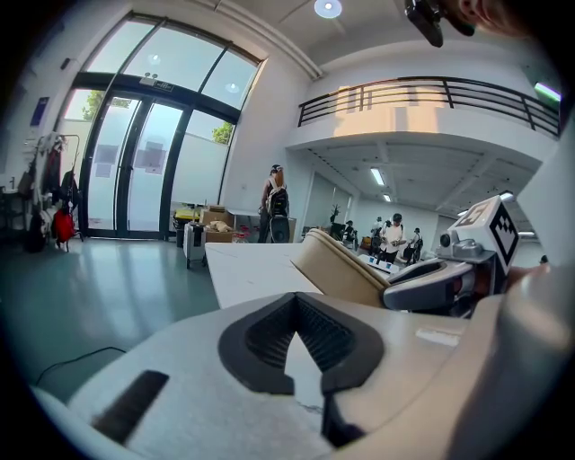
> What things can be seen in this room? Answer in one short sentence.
There are glass doors, a rack of hanging clothes and bags, a suitcase, cardboard boxes, a white table, several people, ceiling lights, a balcony railing, and a black gripper in front.
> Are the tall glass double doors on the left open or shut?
The glass double doors look shut.
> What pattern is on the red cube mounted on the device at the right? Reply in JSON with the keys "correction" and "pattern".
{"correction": "The cube is white, not red.", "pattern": "black and white marker"}
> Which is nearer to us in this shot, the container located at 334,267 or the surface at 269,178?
The container located at 334,267
